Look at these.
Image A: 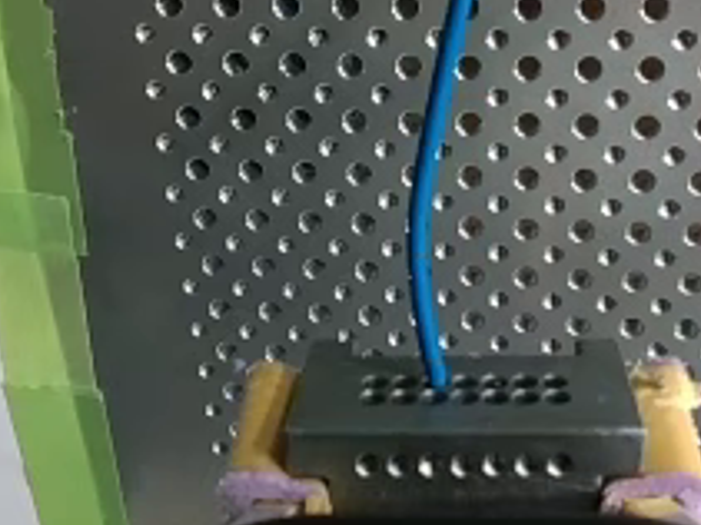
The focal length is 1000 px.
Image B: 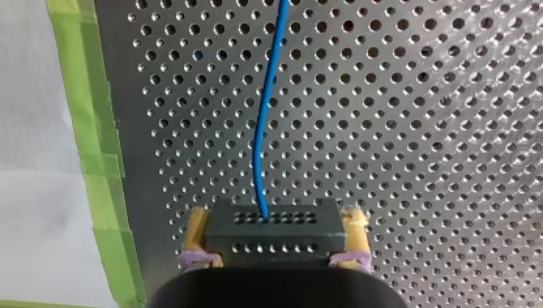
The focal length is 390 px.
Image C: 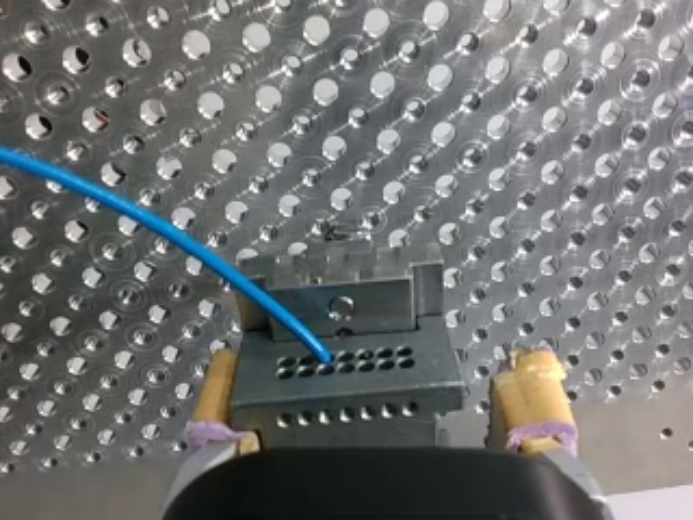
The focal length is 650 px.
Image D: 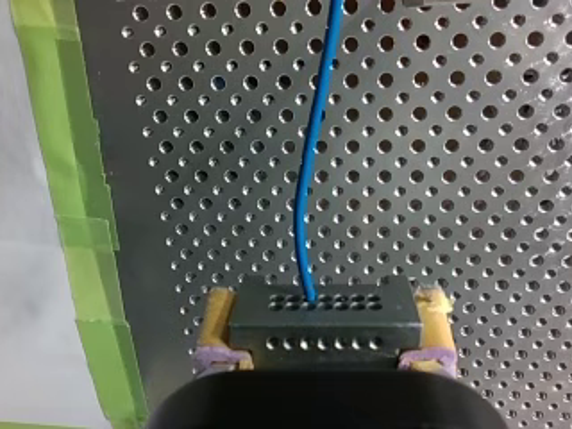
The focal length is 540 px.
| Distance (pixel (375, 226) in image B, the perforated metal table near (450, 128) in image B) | 11.7 cm. |
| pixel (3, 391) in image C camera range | 28.4 cm. |
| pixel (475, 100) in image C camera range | 23.2 cm. |
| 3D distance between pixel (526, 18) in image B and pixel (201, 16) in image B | 23.9 cm. |
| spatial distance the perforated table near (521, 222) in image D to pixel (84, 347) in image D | 34.5 cm. |
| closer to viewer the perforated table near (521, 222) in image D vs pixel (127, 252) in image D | The perforated table near (521, 222) in image D. |
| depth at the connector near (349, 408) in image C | 12.5 cm. |
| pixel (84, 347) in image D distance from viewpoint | 44.3 cm. |
